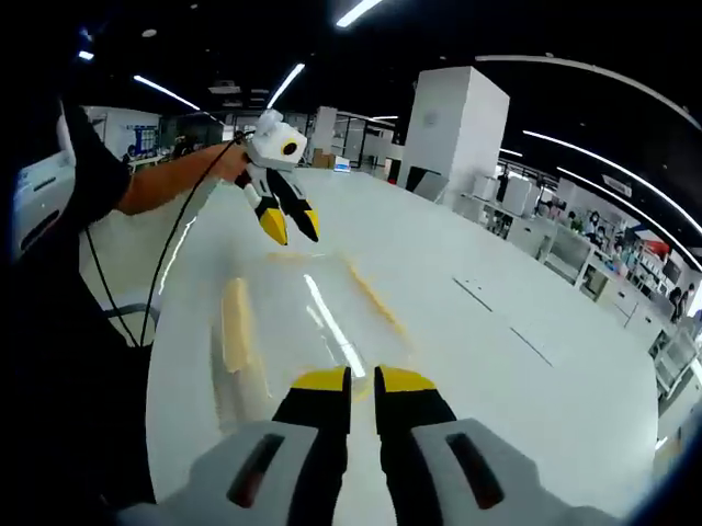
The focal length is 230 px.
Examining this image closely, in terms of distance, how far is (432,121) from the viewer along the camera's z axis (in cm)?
281.1

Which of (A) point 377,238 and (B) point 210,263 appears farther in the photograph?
(A) point 377,238

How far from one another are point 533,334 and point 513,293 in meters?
0.16

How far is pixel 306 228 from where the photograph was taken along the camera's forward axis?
337mm

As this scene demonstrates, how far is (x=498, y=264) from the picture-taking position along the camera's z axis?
0.67 metres

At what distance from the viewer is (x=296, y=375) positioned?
23.6 cm

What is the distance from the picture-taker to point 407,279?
1.553 feet

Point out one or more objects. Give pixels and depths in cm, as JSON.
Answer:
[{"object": "white pillar", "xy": [455, 132], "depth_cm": 252.3}, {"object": "box", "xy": [307, 312], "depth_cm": 33.3}]

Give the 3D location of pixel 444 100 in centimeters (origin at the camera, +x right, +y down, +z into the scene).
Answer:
(115.5, -238.8, 253.7)

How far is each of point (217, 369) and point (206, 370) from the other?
15 mm

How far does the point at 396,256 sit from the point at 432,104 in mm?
3379

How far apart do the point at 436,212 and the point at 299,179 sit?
804 millimetres

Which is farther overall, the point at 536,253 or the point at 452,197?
the point at 452,197

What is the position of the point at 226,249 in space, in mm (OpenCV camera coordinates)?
(-301, -37, 440)

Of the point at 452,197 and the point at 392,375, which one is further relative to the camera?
the point at 452,197

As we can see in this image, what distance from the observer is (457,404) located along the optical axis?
0.23 meters

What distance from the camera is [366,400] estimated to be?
0.22 m

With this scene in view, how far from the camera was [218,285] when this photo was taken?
335 mm
